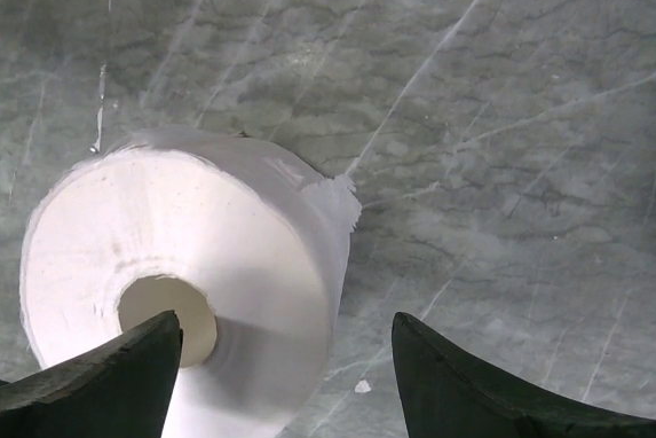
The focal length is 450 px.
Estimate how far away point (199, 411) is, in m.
0.157
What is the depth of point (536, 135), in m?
0.206
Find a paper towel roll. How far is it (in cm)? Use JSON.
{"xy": [219, 229], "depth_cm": 13.5}
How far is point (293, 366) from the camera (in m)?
0.145
